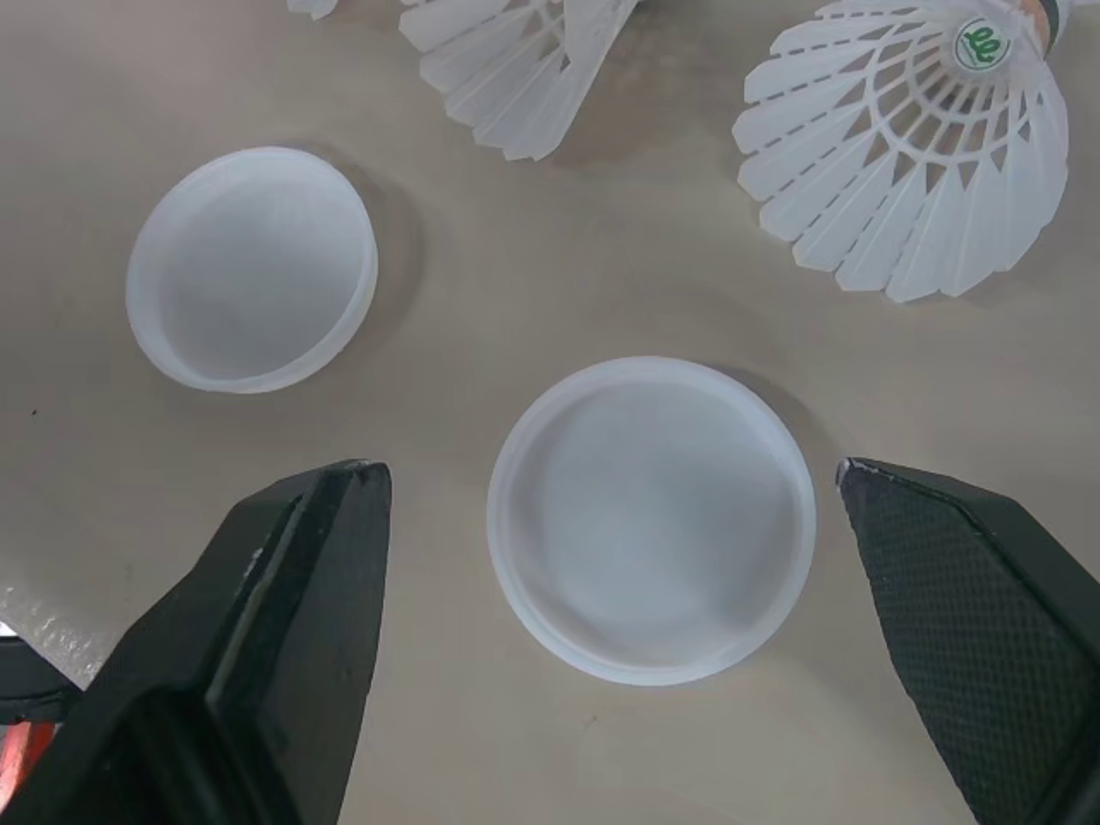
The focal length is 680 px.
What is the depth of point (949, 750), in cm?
7.4
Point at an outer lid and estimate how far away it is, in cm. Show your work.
Location: (652, 518)
Edge pixels: (487, 522), (817, 522)
Apparent size = 817 − 487 = 330 px
True size ≈ 6.6 cm
Distance from the camera = focal length × true size / apparent size = 680 × 6.6 / 330 = 13.6 cm
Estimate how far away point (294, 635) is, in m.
0.06
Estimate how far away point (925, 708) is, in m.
0.08
